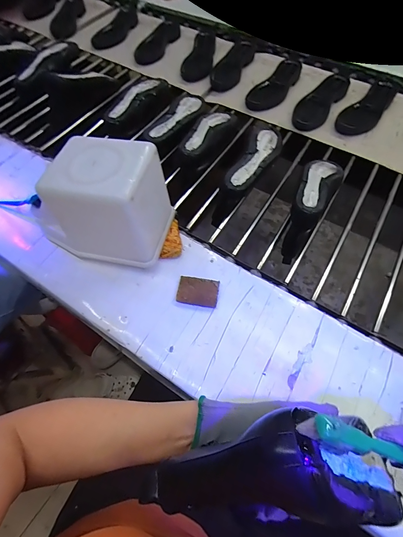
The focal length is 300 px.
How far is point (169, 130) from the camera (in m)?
0.736
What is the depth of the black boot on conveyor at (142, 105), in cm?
81.8
